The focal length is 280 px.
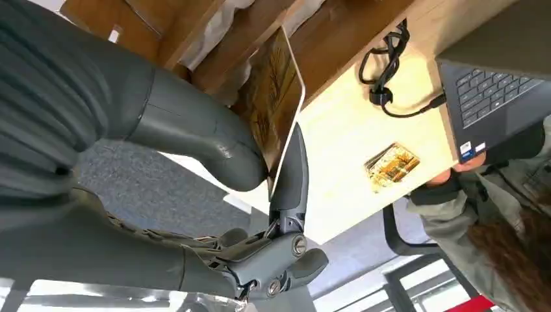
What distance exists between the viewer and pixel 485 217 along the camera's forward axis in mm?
643

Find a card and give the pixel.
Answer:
[275, 104]

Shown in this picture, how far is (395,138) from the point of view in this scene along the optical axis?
0.398 metres

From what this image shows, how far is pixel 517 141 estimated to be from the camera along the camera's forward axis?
0.546m

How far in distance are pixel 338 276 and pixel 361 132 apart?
2849 mm

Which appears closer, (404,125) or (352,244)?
(404,125)

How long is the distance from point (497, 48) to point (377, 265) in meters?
3.096

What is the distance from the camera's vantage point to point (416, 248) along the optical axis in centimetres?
90.2

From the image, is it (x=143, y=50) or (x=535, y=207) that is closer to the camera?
(x=143, y=50)

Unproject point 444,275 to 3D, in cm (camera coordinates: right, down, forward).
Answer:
(182.0, 127.4, 300.3)

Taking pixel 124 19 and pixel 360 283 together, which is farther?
pixel 360 283

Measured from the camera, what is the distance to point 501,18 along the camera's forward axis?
273 millimetres

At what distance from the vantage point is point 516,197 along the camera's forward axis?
0.577m

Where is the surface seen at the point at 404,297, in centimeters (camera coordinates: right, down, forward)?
(136.8, 148.7, 297.0)

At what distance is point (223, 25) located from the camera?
148 millimetres

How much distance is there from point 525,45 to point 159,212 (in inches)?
62.14

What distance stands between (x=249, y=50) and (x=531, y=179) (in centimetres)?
71.0

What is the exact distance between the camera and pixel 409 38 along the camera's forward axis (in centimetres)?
26.1
